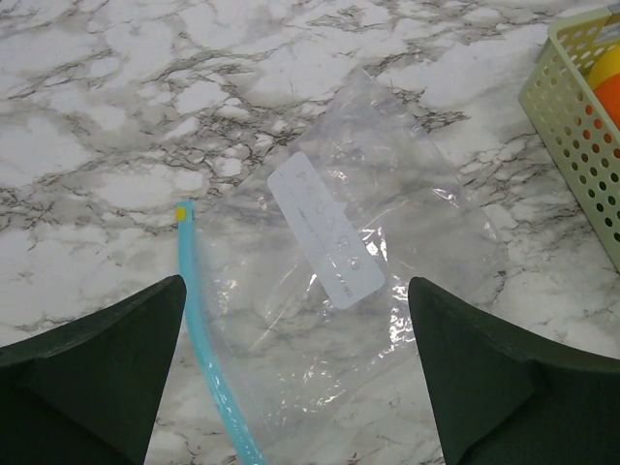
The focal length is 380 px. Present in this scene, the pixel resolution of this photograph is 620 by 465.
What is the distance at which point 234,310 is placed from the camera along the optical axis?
0.345 meters

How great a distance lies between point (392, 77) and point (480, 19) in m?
0.139

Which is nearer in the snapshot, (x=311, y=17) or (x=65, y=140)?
(x=65, y=140)

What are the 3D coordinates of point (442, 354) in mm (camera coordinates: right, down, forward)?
(38, 35, 112)

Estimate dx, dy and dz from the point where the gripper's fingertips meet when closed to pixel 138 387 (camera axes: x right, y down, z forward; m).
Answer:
(-0.044, 0.025, -0.041)

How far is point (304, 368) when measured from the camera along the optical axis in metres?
0.327

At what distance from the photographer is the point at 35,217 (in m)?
0.379

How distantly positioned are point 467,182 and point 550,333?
6.21 inches

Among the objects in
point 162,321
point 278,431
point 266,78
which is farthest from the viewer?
point 266,78

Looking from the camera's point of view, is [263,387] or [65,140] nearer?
[263,387]

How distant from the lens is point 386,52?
0.436 m

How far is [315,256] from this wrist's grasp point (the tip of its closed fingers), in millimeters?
118

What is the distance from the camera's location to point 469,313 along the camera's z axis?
0.103 meters

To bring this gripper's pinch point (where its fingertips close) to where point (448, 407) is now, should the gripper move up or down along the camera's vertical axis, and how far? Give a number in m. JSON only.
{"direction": "down", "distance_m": 0.030}

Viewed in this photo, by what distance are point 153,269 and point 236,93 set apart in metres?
0.212

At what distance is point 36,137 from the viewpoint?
1.346 ft

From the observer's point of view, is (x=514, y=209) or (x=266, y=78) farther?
(x=266, y=78)

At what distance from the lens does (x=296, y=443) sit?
0.309 metres

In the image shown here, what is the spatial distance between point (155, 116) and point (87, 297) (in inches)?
7.99

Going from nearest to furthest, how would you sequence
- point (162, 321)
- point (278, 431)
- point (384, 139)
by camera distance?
point (162, 321) < point (278, 431) < point (384, 139)

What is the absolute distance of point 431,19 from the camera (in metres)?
0.450

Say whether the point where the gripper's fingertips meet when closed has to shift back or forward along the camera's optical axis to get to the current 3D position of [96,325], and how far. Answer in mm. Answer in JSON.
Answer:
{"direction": "back", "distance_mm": 55}

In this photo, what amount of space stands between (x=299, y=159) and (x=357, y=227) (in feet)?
0.337

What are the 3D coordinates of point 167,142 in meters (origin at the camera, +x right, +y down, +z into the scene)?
(-0.156, -0.101, 0.403)

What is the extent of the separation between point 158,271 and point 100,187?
11.5 cm

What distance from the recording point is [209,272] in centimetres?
35.6

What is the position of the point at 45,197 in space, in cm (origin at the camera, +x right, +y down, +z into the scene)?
(-27.6, -4.1, 38.6)
